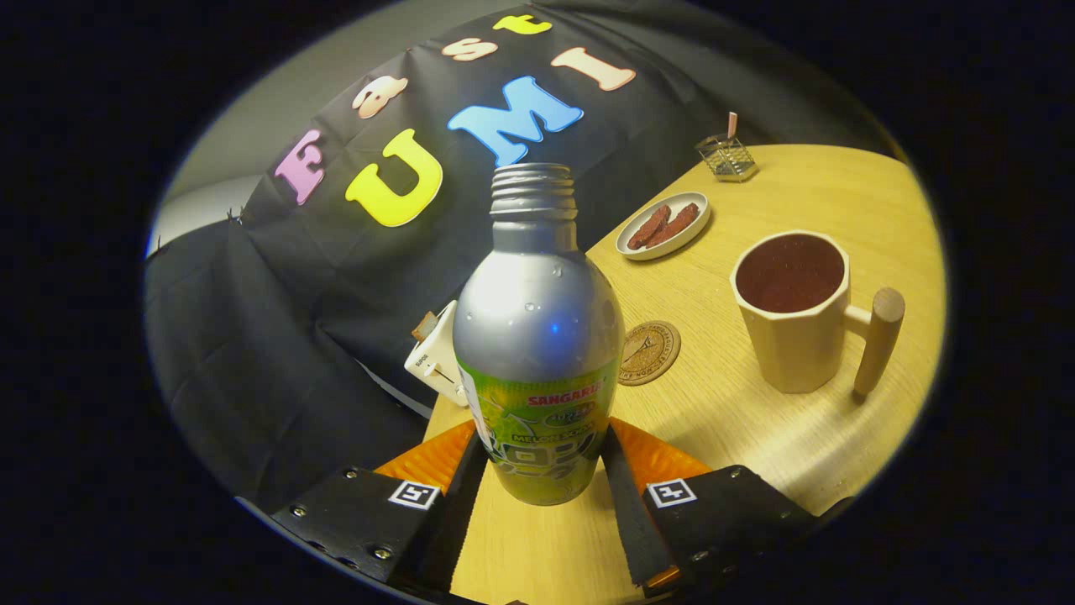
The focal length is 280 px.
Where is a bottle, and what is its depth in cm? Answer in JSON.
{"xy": [539, 320], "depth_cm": 7.7}
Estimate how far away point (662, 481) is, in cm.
7.5
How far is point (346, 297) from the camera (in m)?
0.74
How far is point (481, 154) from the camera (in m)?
0.68
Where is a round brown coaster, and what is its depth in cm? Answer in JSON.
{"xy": [651, 343], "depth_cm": 31.3}
